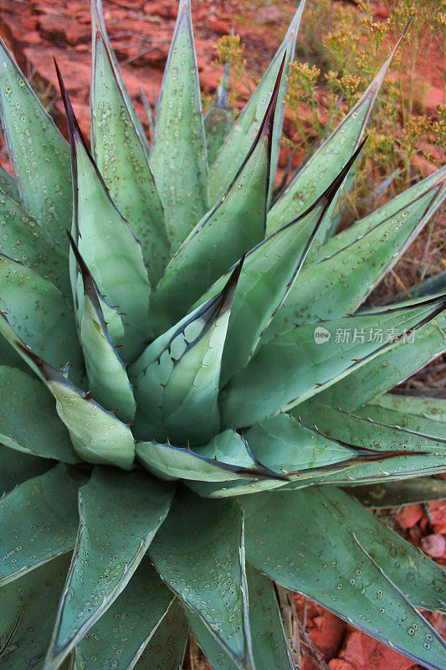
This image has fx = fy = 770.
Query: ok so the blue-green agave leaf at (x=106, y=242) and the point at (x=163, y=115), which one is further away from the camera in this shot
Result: I'd go with the point at (x=163, y=115).
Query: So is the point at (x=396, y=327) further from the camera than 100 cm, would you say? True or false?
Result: false
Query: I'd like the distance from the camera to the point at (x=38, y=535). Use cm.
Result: The depth is 60.7 cm.
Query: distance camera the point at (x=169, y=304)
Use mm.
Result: About 701 mm from the camera.
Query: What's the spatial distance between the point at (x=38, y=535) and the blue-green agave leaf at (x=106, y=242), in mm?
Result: I'd say 243 mm.
